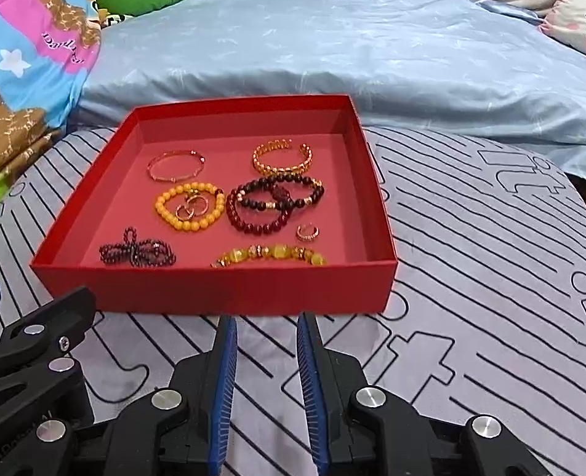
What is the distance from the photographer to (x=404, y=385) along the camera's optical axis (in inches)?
8.17

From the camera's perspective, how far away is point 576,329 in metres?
0.22

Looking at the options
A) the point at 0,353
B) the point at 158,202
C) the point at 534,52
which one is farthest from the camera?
the point at 534,52

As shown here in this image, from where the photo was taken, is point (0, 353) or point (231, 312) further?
point (231, 312)

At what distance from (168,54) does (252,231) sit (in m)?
0.43

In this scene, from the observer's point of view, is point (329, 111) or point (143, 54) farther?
point (143, 54)

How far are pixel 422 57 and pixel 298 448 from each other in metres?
0.57

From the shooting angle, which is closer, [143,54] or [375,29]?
[143,54]

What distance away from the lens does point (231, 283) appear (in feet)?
0.72

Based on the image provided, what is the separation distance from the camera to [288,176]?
1.115 feet

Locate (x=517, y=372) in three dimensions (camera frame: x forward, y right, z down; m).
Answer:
(0.204, 0.146, 0.086)

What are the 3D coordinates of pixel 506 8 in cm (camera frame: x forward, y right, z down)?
(89.4, 68.1, -70.5)

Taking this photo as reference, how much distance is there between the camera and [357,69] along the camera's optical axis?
0.48m

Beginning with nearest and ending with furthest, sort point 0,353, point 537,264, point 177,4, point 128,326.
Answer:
1. point 0,353
2. point 128,326
3. point 537,264
4. point 177,4

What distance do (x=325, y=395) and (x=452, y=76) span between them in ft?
1.74

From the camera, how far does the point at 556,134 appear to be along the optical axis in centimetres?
45.8

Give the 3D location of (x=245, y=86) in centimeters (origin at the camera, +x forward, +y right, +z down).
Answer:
(49.0, -6.2, -20.7)

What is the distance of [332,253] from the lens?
28.5 centimetres

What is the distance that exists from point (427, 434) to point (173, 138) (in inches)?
16.13

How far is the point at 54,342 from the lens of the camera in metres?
0.10

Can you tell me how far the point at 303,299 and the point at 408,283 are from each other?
8.1 cm

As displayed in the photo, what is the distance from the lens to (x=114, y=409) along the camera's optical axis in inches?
7.72

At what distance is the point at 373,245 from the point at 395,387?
10.3cm
